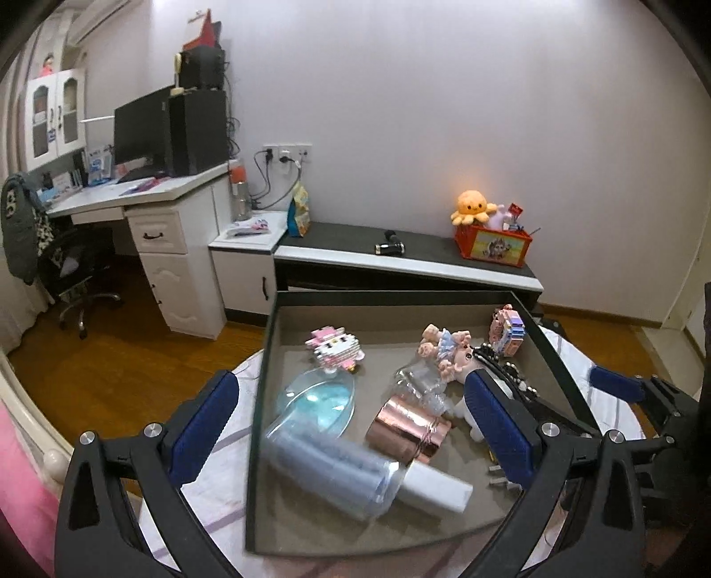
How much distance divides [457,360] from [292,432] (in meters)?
0.164

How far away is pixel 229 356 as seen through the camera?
1.123m

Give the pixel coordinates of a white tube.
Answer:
(438,489)

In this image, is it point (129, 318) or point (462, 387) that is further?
point (129, 318)

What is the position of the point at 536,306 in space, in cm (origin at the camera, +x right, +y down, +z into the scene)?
(87.7, 6.4, 106.5)

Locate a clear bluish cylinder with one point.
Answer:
[329,467]

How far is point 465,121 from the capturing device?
38.03 inches

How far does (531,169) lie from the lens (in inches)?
40.35

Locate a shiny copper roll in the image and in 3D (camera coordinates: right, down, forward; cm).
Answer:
(407, 429), at (4.0, 9.3, 16.7)

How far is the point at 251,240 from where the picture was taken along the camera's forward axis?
42.32 inches

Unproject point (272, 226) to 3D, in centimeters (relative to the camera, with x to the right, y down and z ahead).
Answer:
(-34.1, -29.6, 116.9)

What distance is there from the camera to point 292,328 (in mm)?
282

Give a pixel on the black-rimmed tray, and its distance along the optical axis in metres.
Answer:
[549, 354], 0.220 metres

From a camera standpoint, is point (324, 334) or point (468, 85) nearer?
point (324, 334)

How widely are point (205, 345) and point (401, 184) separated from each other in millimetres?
1186

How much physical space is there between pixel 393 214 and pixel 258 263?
0.668 m

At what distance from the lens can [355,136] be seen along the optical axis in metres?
1.079

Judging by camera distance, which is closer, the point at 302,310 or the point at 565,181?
the point at 302,310

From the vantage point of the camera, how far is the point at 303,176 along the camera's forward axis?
1210mm

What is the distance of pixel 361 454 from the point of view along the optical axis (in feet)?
0.475

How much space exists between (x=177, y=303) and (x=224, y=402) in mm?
1208

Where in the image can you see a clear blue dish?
[318, 398]
